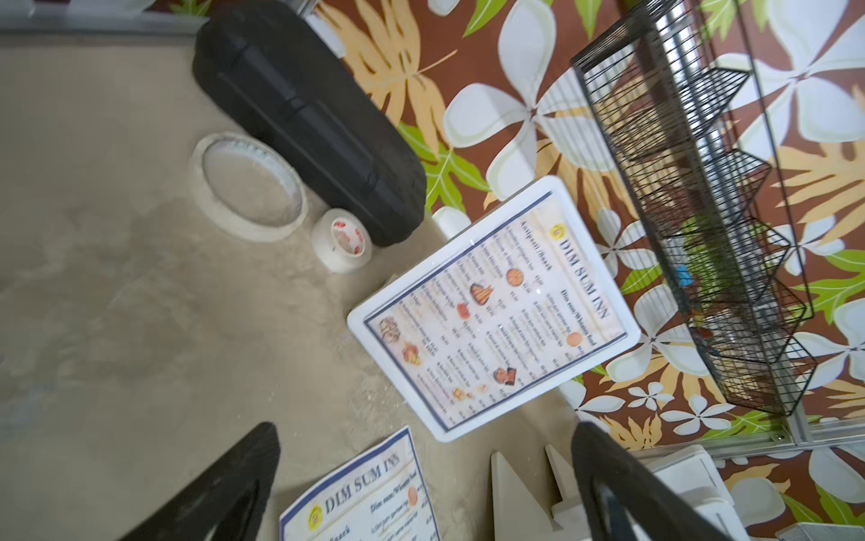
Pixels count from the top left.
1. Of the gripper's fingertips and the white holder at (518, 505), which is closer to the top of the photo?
the gripper's fingertips
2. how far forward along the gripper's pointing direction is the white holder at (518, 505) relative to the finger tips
15.4 centimetres
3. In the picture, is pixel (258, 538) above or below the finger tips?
below
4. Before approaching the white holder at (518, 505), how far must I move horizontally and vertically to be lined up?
right by 11.3 centimetres, down by 34.0 centimetres
